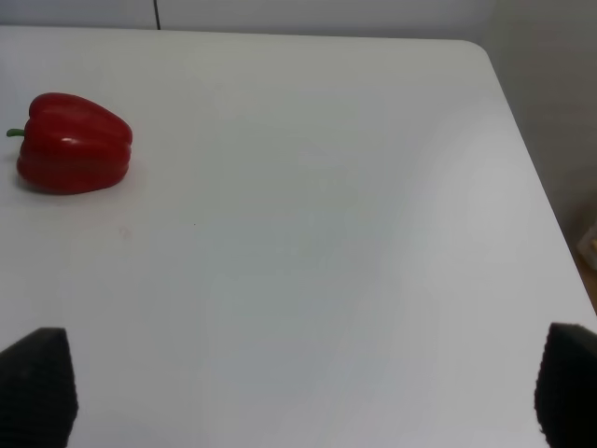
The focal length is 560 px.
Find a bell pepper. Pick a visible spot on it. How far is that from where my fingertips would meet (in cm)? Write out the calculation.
Where the fingertips would meet: pixel (318, 371), depth ~ 12.0 cm
Bell pepper: pixel (76, 148), depth ~ 45.5 cm
Ahead = object depth - fingertip depth = 45.5 - 12.0 = 33.5 cm
Right of the fingertips ~ -18.2 cm
Down from the fingertips ~ -9.4 cm
Straight-line distance = sqrt(ahead**2 + right**2 + down**2) = sqrt(33.5**2 + (-18.2)**2 + (-9.4)**2) = 39.3 cm
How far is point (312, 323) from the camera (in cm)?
43.0
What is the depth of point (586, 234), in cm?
107.7
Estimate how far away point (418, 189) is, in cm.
52.9
